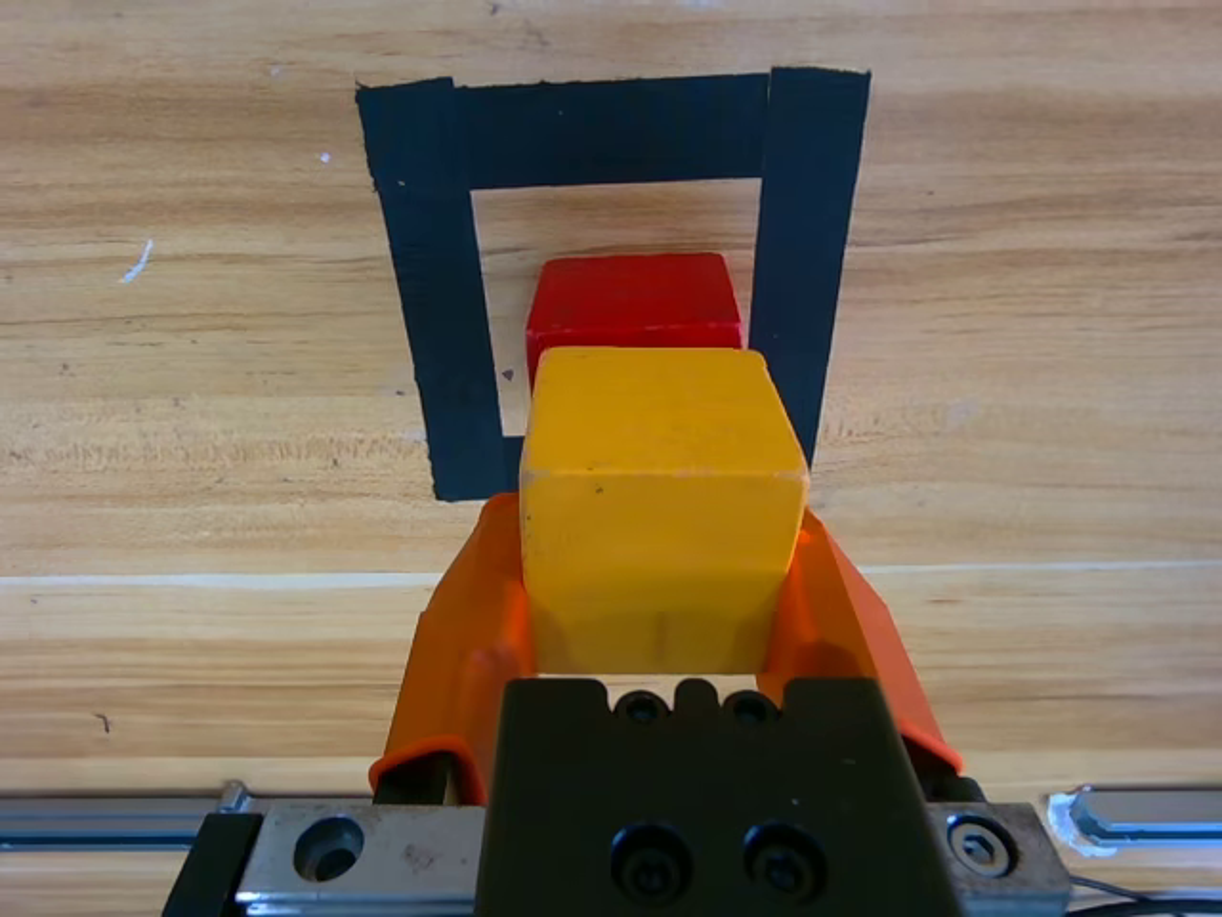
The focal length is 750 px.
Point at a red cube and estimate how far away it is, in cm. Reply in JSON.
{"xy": [631, 304], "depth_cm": 14.3}
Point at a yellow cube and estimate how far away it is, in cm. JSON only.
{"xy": [659, 501], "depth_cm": 10.3}
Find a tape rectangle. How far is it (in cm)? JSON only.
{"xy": [442, 287], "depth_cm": 17.3}
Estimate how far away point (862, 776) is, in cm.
7.1
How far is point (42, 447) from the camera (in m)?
0.20
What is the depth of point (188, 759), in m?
0.28
